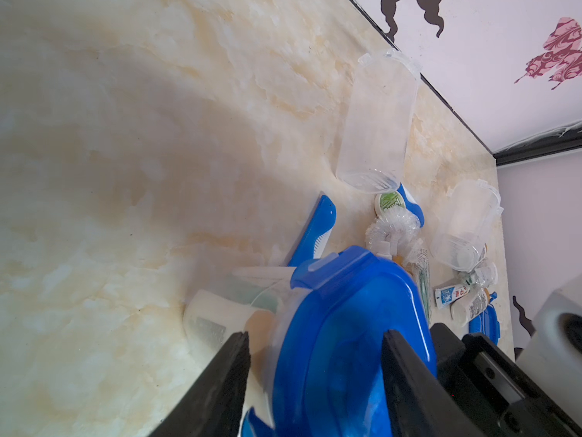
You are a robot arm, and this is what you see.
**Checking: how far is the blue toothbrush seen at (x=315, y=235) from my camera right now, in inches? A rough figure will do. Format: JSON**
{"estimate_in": 10}

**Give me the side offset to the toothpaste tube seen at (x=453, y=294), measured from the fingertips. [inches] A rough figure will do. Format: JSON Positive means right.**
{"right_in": 9}

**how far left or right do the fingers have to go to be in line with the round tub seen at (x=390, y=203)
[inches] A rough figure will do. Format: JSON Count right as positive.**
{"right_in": 4}

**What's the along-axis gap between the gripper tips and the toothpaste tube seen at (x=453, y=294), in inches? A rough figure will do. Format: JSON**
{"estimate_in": 10}

